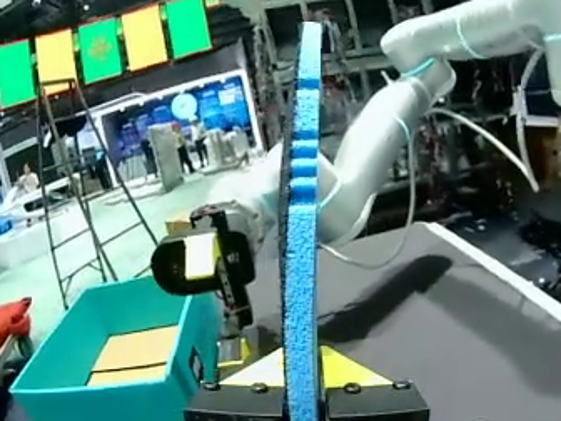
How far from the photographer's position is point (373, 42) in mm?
2147

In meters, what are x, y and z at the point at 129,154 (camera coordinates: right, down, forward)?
(-2.999, -1.103, 6.488)

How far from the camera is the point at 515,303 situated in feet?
1.80

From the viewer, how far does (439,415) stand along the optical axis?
380 mm

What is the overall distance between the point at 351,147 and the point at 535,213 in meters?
2.76

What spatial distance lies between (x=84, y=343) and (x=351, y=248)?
73.7 cm

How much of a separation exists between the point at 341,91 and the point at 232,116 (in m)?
4.78

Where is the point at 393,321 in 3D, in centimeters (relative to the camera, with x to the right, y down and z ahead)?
(20.7, 20.8, 61.3)

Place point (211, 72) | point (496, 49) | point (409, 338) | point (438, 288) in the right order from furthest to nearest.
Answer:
point (211, 72) → point (438, 288) → point (409, 338) → point (496, 49)

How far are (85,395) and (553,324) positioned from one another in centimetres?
74.1

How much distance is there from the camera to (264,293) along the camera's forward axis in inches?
33.07

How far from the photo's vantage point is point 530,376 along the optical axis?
14.82 inches

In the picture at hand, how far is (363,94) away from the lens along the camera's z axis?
7.343 feet

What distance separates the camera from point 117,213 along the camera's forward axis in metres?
4.84

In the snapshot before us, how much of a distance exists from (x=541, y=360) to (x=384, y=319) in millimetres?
306

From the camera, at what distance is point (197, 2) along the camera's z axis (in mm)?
5971

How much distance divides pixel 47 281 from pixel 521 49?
440.6 cm

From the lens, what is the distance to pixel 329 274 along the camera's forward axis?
0.86 m

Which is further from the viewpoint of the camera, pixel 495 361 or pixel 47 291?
pixel 47 291

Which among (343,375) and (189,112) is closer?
(343,375)

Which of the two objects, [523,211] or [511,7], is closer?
[511,7]

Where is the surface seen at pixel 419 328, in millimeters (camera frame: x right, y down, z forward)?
(246, 211, 572)

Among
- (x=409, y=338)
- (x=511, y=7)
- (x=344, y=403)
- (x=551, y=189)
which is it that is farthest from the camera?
(x=551, y=189)
